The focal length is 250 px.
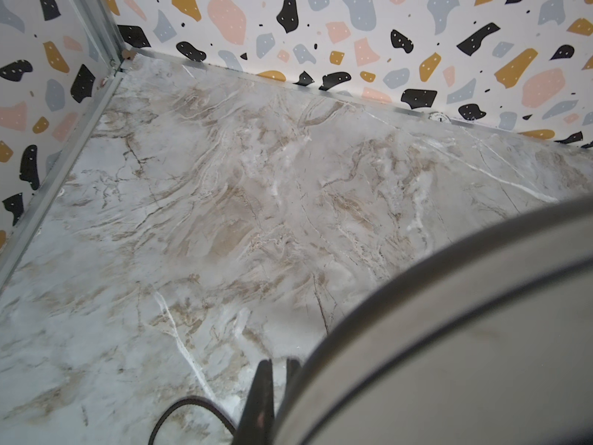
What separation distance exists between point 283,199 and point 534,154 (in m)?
0.438

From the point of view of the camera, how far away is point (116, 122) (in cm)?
34.7

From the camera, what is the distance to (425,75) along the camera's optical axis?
42.7 cm

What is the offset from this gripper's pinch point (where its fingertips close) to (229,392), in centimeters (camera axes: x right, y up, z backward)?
(-6.1, -10.4, -14.8)

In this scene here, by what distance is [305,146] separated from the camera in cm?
38.0

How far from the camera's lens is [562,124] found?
1.550 ft

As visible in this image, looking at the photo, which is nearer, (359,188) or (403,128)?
(359,188)

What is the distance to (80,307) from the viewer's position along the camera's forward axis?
0.248m

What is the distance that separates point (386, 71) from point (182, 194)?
371 mm

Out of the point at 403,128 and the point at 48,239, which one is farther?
the point at 403,128

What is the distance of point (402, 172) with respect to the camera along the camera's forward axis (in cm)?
38.7

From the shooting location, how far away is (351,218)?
34.2 cm

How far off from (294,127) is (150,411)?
0.372 m

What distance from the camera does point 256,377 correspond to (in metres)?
0.080

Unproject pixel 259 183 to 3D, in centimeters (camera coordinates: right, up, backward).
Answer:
(-5.2, 4.9, -34.2)

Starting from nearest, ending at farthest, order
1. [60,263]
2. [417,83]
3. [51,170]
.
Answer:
[60,263]
[51,170]
[417,83]

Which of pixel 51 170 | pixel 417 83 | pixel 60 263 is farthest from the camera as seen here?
pixel 417 83

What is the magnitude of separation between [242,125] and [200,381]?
317 millimetres

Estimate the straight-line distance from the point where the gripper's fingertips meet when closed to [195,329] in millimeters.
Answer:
201

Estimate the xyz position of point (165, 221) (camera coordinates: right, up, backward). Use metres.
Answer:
(-0.163, 0.001, -0.300)

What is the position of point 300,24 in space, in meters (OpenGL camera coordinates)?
(0.005, 0.271, -0.381)

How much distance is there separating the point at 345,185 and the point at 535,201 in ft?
0.977

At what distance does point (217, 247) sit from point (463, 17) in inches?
17.02

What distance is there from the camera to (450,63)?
0.409m

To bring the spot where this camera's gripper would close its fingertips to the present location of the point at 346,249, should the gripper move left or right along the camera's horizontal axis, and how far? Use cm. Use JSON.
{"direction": "right", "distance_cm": 6.9}

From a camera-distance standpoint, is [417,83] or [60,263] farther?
[417,83]

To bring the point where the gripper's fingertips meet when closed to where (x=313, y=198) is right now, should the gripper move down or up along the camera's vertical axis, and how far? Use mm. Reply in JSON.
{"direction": "up", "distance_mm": 84}
